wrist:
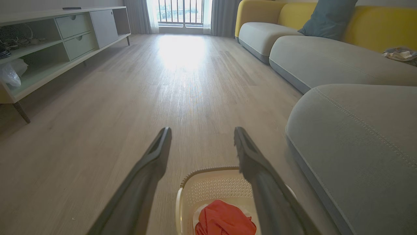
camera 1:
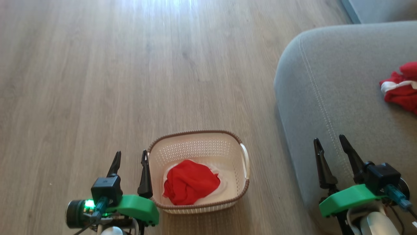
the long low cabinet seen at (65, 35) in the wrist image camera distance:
3.4 feet
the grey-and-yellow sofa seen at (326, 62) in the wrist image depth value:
3.2 feet
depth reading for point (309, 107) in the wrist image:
1.8 feet
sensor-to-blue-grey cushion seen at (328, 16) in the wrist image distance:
4.5 feet
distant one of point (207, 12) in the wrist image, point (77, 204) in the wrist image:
point (207, 12) in the wrist image
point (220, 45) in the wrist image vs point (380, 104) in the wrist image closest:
point (380, 104) in the wrist image
